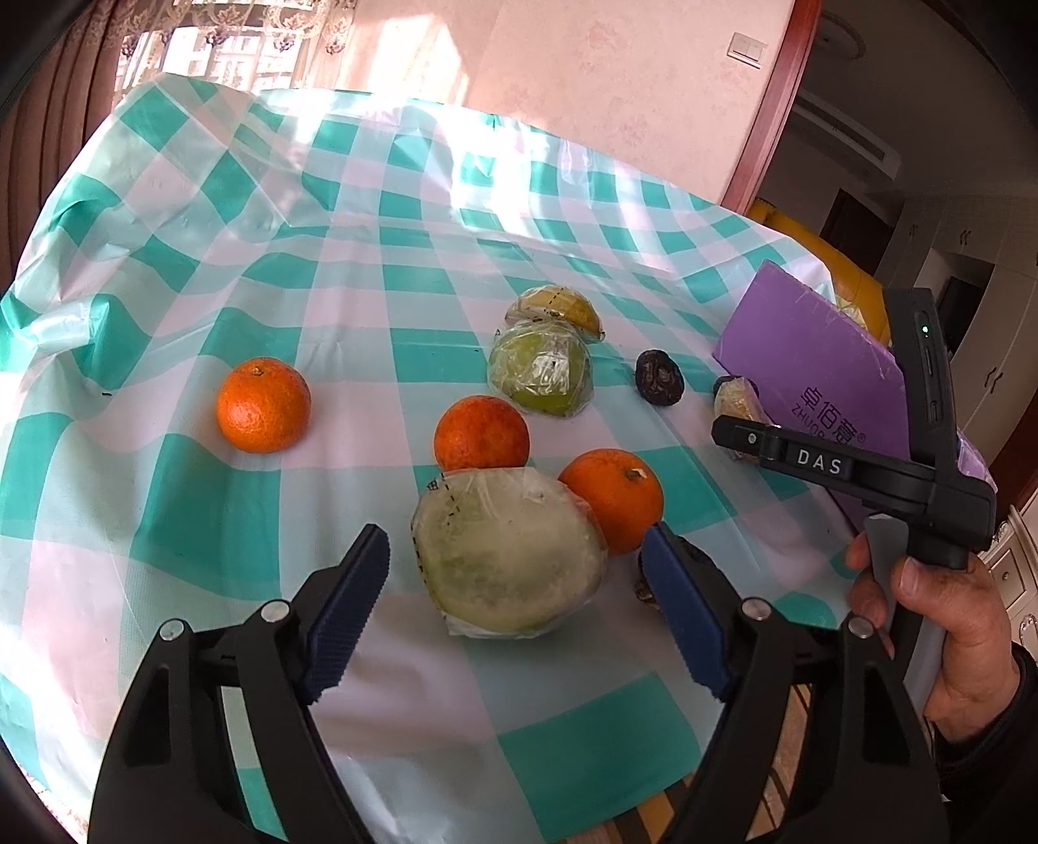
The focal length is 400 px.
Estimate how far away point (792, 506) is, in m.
0.227
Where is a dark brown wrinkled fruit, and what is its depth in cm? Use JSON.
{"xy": [657, 376], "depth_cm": 25.0}
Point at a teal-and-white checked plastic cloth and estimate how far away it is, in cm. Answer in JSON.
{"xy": [355, 238], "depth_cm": 34.6}
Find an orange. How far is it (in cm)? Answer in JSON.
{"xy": [265, 400], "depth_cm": 12.8}
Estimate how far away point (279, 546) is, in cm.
11.8
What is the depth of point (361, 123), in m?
0.414
